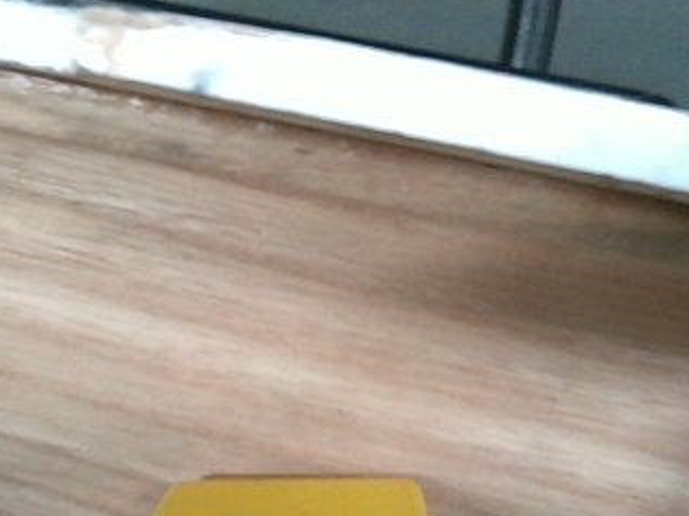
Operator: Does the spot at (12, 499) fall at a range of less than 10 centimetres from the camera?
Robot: no
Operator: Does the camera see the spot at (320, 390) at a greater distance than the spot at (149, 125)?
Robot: yes
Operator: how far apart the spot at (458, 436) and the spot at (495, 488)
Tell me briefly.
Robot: Best guess: 1.4 centimetres.
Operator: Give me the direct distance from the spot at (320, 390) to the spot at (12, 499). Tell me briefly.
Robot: roughly 7.2 centimetres
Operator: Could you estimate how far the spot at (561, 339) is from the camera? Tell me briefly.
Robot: It's about 17.0 centimetres away.
